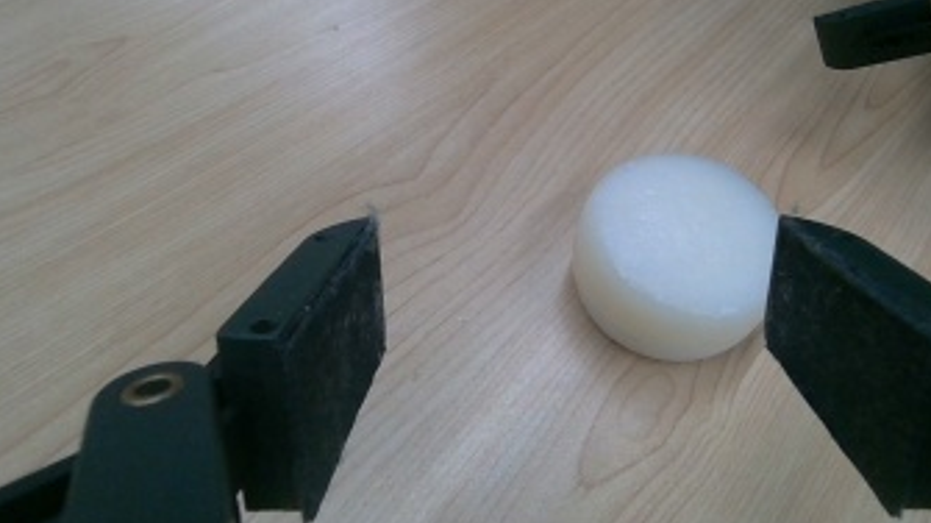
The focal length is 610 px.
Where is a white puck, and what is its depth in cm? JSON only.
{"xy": [676, 254], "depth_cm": 17.5}
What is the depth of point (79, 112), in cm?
24.9
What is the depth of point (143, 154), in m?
0.24
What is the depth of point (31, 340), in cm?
19.0
